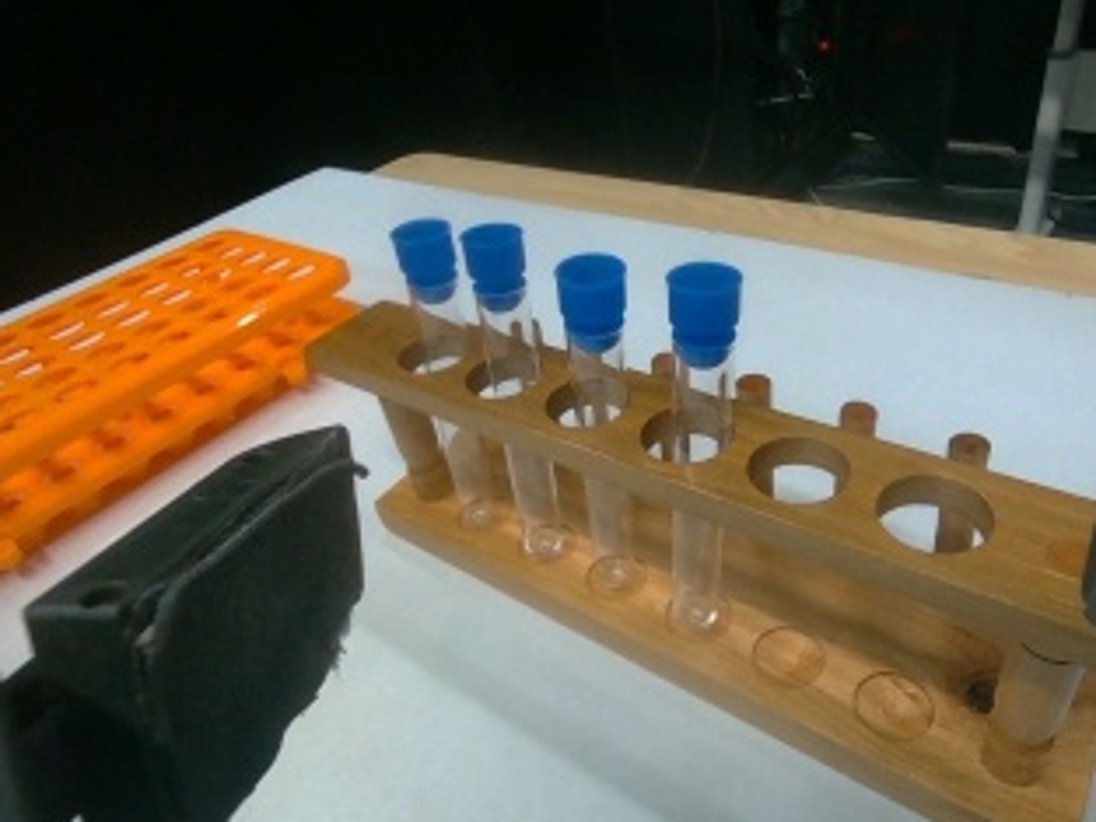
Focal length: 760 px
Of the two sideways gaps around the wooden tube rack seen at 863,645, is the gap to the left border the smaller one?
no
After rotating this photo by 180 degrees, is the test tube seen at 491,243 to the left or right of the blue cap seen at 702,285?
right
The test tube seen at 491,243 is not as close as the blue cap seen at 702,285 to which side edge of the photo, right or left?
right
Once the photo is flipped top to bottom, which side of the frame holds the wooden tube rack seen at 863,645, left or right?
right
